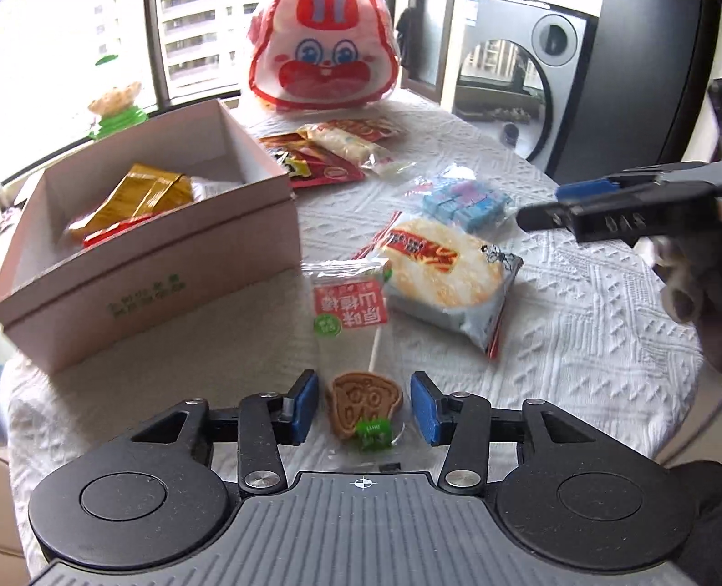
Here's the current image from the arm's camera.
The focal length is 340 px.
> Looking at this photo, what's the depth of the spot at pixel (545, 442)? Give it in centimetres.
The spot at pixel (545, 442) lies at roughly 6.8 centimetres from the camera.
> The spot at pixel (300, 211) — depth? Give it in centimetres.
The spot at pixel (300, 211) lies at roughly 25.9 centimetres from the camera.
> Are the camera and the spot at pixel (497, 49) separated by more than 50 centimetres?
yes
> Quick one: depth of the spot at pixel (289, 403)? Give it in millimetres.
From the viewpoint of this photo, the spot at pixel (289, 403) is 103 millimetres away.
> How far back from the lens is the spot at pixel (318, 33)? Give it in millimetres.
The spot at pixel (318, 33) lies at roughly 330 millimetres from the camera.
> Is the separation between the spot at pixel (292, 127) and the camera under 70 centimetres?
yes
